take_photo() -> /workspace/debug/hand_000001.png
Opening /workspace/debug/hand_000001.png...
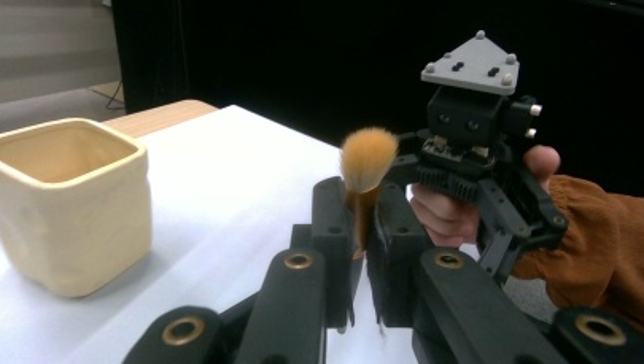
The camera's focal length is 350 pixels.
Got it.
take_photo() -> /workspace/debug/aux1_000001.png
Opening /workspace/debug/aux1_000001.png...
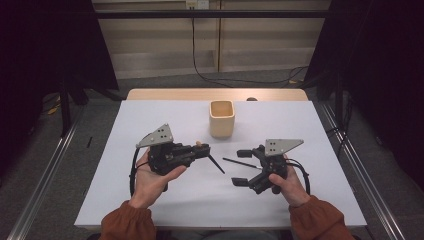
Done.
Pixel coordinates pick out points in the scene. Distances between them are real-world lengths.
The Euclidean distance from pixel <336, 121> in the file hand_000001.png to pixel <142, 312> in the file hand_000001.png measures 84.1 cm.
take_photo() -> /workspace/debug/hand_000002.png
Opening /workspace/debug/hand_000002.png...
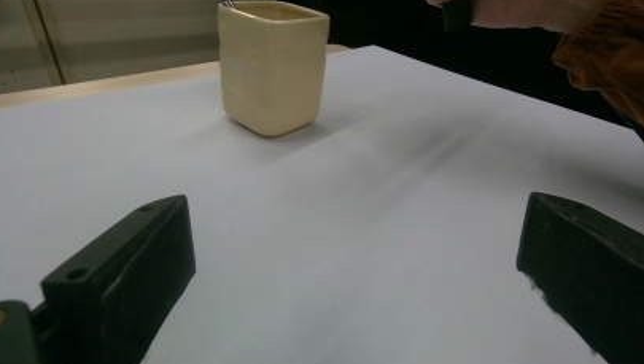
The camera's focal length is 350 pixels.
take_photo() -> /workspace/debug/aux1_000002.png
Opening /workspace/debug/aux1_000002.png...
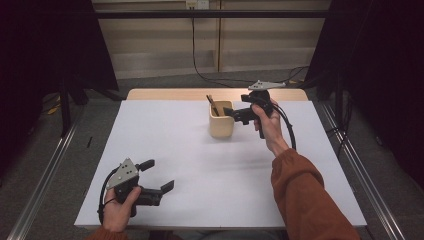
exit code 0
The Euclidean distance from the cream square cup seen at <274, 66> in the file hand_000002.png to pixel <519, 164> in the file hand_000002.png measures 26.9 cm.
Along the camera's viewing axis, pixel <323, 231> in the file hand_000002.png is 24.7 cm out.
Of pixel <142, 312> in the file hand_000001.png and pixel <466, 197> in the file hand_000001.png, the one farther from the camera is pixel <142, 312> in the file hand_000001.png.
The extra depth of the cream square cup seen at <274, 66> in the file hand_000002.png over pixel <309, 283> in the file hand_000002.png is 8.9 cm.
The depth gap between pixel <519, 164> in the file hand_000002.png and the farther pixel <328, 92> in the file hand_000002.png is 10.1 cm.
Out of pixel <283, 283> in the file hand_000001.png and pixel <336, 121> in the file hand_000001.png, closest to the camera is pixel <283, 283> in the file hand_000001.png.
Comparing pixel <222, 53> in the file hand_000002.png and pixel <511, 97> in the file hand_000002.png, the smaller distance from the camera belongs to pixel <222, 53> in the file hand_000002.png.
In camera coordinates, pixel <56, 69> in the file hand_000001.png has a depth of 135.3 cm.
